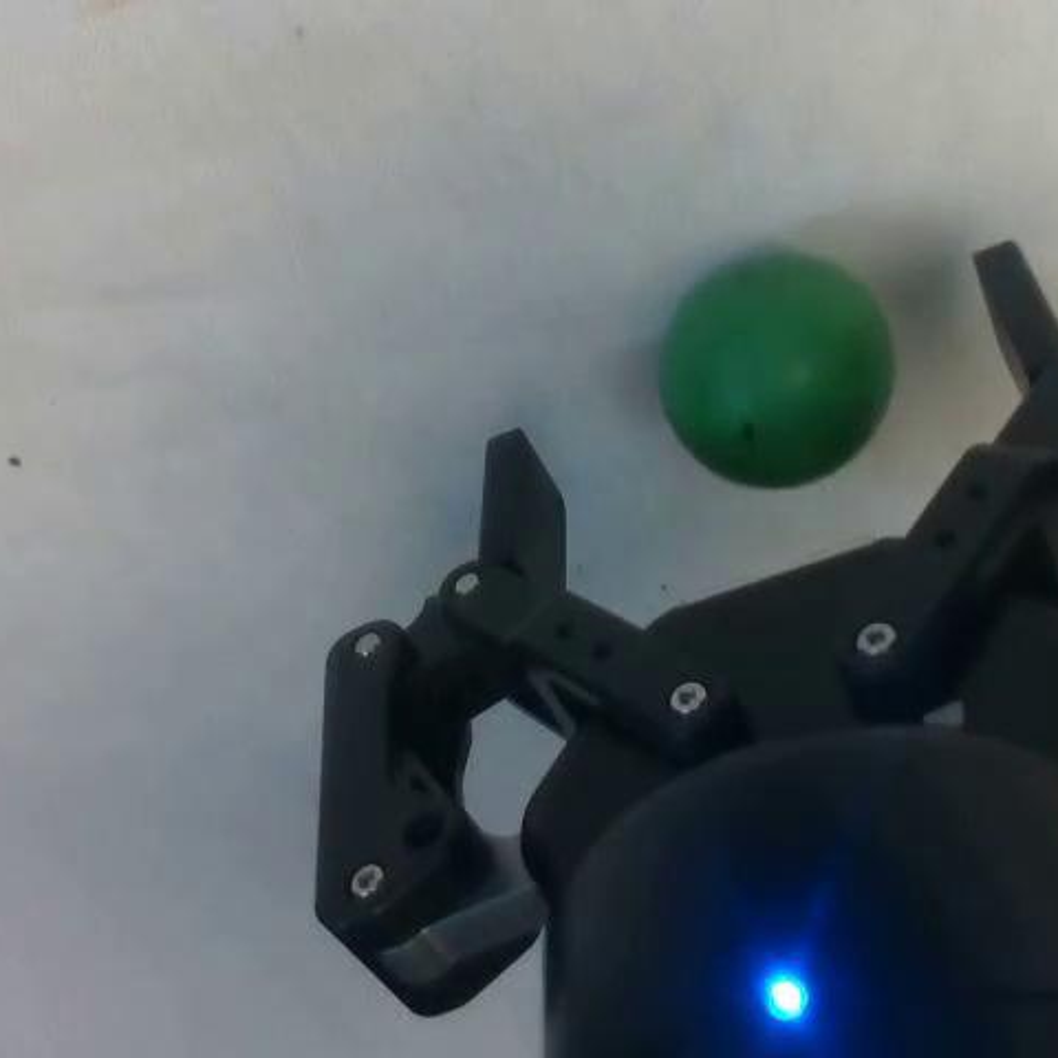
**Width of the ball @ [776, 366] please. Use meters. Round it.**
About 0.04 meters

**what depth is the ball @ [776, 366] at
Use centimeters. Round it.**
About 23 centimeters

